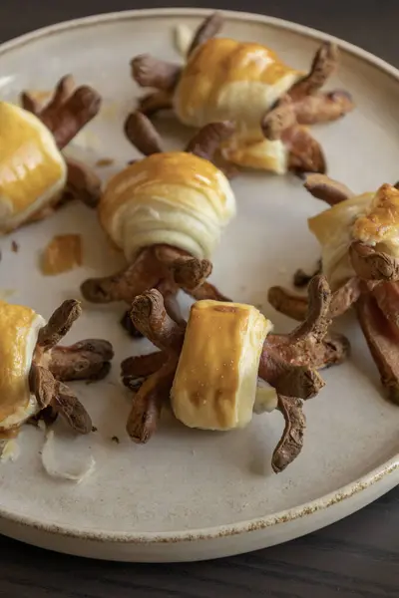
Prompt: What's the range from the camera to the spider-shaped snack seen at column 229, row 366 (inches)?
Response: 16.9 in

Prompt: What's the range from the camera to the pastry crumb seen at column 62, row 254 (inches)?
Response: 19.9 in

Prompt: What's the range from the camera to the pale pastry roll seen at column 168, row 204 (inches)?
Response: 18.8 in

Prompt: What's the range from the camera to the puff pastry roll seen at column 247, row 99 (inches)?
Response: 20.5 in

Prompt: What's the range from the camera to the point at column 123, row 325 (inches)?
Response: 19.0 in

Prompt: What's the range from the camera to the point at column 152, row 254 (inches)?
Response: 19.0 in

